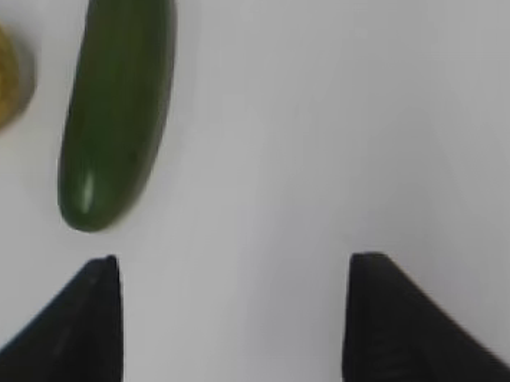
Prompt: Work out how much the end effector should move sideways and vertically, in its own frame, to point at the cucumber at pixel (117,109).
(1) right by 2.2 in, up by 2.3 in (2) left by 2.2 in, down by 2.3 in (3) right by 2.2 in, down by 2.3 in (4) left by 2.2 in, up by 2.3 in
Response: (2) left by 2.2 in, down by 2.3 in

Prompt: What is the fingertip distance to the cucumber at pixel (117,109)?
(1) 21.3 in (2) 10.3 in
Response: (2) 10.3 in

